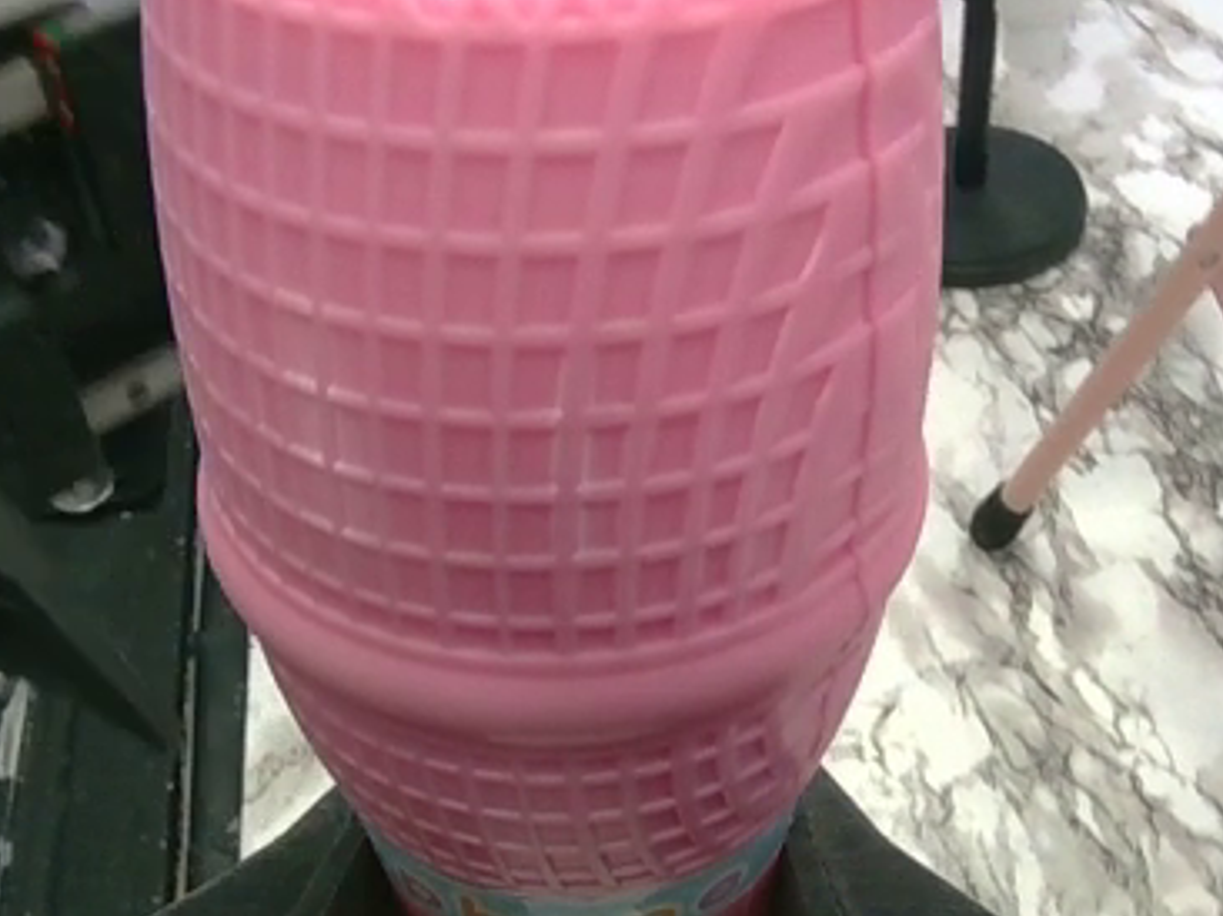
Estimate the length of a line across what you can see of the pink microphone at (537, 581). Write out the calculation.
True size ≈ 4.0 cm
Edges: (225, 581), (893, 581)
Size in the image = 893 − 225 = 668 px
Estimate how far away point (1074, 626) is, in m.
0.499
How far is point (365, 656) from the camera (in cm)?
7.4
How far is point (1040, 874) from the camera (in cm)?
44.1
